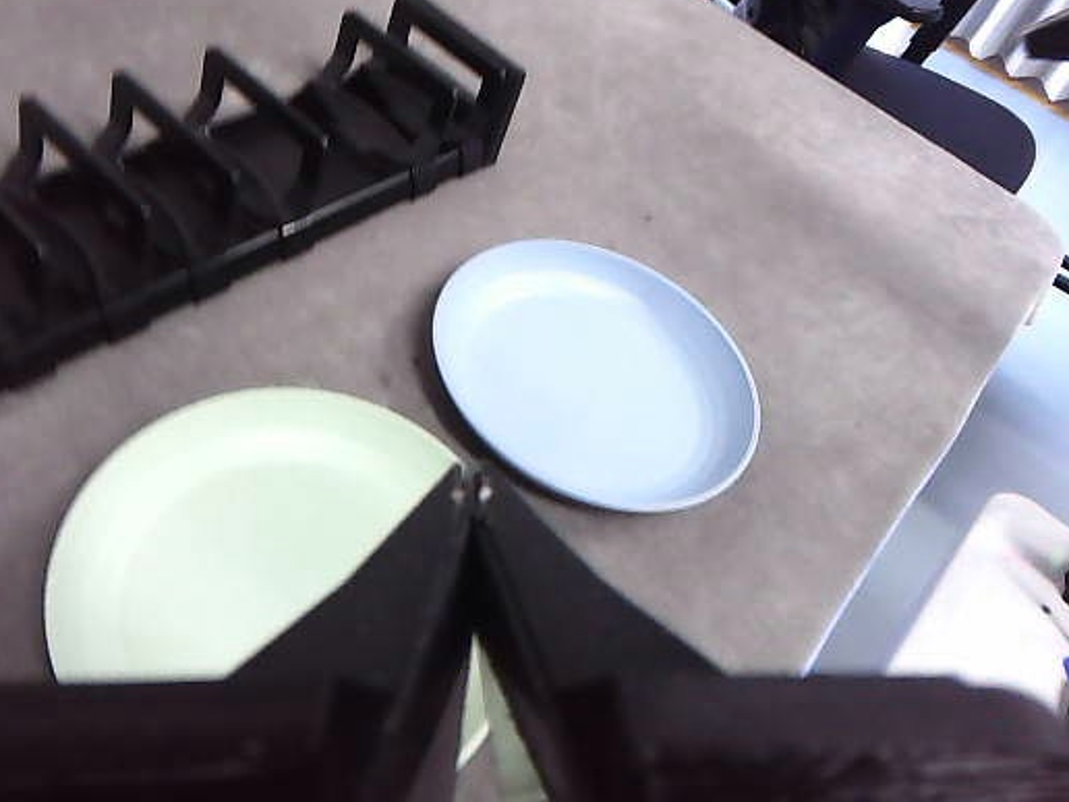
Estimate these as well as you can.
[request] Drag the rack @ [48, 262] horizontally toward the nearest side edge of the frame. Which of its sides is at the back, right or left? Answer in JSON.
[reply] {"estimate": "right"}
[request] Suppose the image is mirrored so that its left and right trade places. Is the rack @ [48, 262] then on the right or left side? Answer in JSON.
[reply] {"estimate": "right"}
